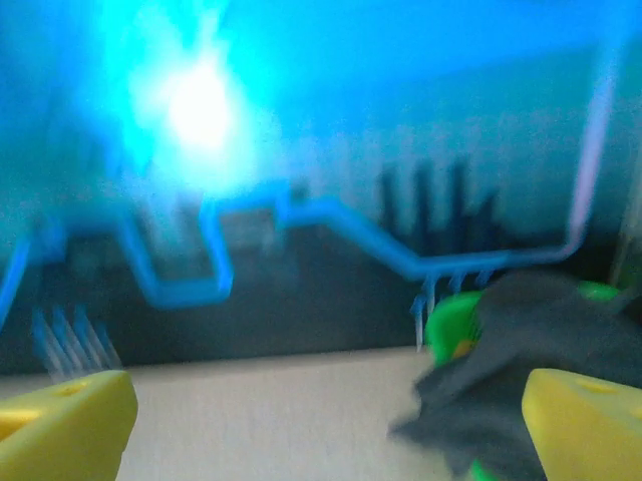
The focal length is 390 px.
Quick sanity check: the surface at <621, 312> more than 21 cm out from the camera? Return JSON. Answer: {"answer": true}
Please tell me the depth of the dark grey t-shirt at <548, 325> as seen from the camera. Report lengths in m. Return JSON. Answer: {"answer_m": 0.367}
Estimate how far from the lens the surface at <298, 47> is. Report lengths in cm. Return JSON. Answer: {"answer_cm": 40.6}
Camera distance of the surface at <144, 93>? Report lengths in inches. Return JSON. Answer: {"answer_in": 17.2}
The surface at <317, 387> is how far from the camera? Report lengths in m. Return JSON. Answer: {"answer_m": 0.571}
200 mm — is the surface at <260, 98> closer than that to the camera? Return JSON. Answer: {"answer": false}
